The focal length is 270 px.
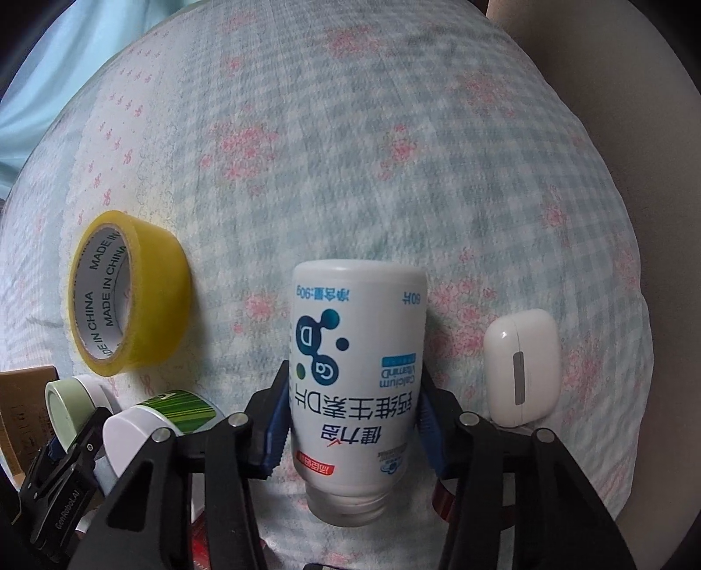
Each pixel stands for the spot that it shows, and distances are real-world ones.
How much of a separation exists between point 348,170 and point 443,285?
0.245 feet

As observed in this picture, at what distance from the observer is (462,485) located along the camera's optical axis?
2.09 inches

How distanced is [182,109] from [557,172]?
0.276 m

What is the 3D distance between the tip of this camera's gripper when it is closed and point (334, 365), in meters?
0.055

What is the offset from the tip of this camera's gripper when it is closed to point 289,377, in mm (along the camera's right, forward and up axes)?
(-23, -36, 8)

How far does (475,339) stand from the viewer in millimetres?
120

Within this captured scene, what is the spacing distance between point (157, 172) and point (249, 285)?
0.395 ft

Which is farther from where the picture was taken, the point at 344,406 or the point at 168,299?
the point at 168,299

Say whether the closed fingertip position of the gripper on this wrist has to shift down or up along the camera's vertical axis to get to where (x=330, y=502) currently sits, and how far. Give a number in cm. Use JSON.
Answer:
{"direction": "down", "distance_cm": 4.1}

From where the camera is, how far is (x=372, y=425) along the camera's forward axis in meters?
0.078

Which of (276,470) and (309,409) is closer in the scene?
(309,409)

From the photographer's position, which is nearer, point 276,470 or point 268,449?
point 268,449

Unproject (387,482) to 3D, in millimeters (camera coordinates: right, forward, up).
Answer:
(13, 82, -67)

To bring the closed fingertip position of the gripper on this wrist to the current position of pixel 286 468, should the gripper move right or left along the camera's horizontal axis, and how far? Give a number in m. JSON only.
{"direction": "left", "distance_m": 0.037}

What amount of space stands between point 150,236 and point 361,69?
16.5 centimetres

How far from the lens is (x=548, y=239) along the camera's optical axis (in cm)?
11.8

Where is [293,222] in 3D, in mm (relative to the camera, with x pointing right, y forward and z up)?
(-29, 128, 39)

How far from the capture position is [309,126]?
0.427 ft

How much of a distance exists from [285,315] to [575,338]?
16.1cm

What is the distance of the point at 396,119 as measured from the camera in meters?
0.127

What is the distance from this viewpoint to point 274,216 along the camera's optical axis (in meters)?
0.129

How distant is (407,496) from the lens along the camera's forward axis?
118 mm

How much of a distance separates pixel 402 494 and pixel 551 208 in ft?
0.608

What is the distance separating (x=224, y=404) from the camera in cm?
12.9

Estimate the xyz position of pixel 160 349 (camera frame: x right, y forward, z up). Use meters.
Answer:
(-0.106, 0.120, -0.028)
